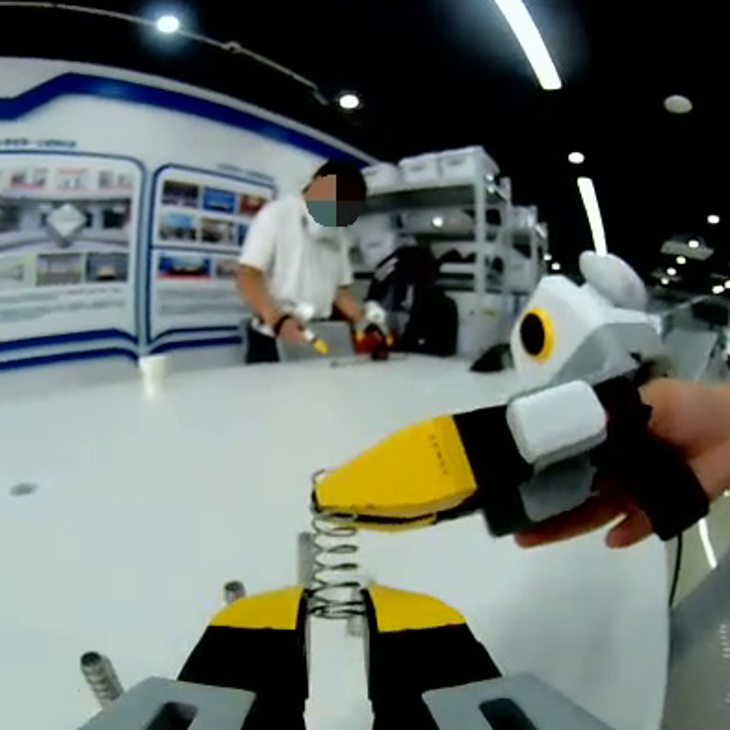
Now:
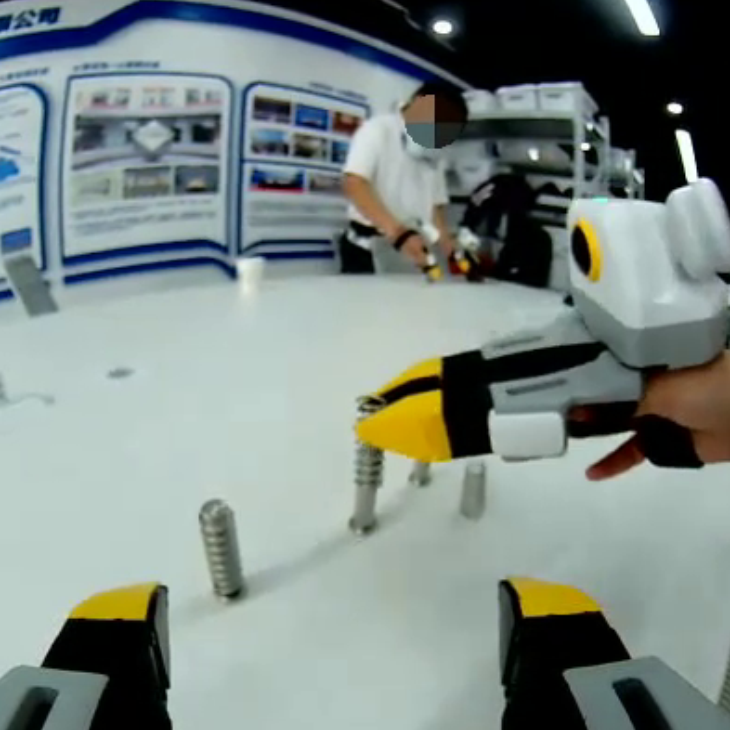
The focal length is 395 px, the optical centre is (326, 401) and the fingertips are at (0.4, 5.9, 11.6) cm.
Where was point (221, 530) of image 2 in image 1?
[102, 678]
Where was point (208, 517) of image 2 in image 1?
[90, 670]
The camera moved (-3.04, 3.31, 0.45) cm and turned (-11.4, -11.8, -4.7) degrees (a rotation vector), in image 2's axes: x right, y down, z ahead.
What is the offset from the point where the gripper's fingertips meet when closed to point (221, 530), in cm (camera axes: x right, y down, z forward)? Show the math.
Same point in image 1: (102, 678)
Lens distortion: too large to triangulate
Estimated depth ≈ 15.7 cm
Right of the camera ≈ -4.4 cm
Down from the camera ≈ 5.5 cm
Offset = (right, down, depth) − fingertips = (-4.4, 5.5, 15.7) − (0.4, 5.9, 11.6) = (-4.8, -0.4, 4.1) cm
Between the fingers? no
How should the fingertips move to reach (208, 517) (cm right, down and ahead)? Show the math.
Same point in image 1: (90, 670)
Lens distortion: too large to triangulate
Estimated depth ≈ 15.3 cm
Right of the camera ≈ -4.9 cm
Down from the camera ≈ 4.8 cm
Offset = (right, down, depth) − fingertips = (-4.9, 4.8, 15.3) − (0.4, 5.9, 11.6) = (-5.3, -1.1, 3.7) cm
Between the fingers? no
